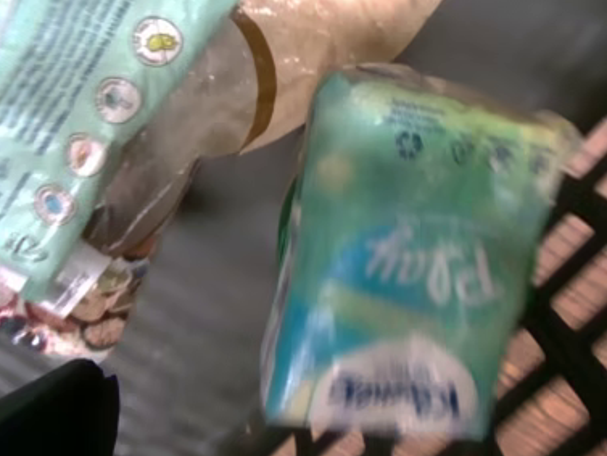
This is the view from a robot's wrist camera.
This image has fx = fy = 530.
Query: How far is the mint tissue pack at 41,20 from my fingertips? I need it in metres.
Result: 0.144 m
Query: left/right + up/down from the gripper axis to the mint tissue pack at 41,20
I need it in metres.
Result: left by 0.092 m; up by 0.054 m
